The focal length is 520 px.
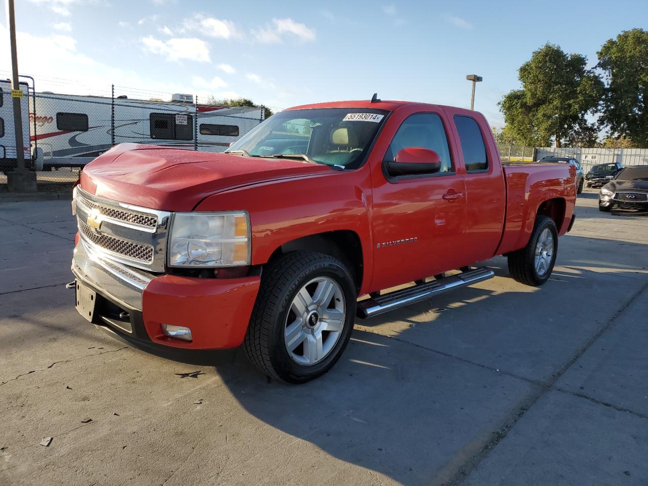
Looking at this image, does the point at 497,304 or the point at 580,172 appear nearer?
the point at 497,304

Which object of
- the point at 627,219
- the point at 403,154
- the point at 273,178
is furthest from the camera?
the point at 627,219

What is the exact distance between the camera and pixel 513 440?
2805 mm

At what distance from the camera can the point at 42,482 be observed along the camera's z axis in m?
2.33

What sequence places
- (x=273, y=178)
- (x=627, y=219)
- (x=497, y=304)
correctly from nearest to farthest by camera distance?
(x=273, y=178)
(x=497, y=304)
(x=627, y=219)

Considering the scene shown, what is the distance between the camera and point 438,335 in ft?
14.1

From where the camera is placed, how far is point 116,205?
3066 mm

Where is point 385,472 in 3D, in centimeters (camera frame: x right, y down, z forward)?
(30, 111, 250)

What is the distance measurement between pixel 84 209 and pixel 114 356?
1.06 m

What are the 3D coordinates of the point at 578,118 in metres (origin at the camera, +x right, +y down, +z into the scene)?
(20.37, -9.93, 41.22)

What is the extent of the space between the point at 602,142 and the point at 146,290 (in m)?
50.6

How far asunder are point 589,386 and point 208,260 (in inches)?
105

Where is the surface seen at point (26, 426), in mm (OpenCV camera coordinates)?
(-1587, 979, 2752)

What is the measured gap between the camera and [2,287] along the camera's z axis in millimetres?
5062

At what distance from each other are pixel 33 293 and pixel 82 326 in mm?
1136

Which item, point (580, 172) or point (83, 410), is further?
point (580, 172)

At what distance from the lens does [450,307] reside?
512cm

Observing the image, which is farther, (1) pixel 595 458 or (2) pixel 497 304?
(2) pixel 497 304

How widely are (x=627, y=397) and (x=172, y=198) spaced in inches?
123

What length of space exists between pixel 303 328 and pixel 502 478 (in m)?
1.41

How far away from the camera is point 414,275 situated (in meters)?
4.25

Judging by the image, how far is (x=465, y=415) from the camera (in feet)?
9.98

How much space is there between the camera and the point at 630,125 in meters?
40.8
